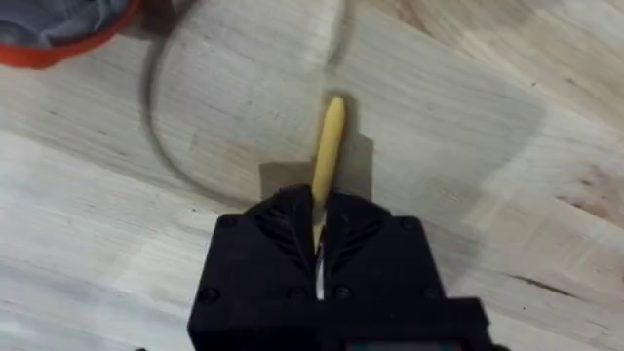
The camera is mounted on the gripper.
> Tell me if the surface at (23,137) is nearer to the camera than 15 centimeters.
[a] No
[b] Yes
a
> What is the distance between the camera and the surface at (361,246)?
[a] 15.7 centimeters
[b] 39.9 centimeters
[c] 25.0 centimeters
a
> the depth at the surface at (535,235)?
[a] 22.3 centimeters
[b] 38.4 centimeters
a
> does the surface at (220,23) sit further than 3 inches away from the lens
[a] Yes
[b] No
a
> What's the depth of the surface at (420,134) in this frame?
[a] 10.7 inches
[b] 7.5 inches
b
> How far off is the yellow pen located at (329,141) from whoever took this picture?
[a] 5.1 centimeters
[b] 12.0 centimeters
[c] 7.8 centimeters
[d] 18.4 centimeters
d
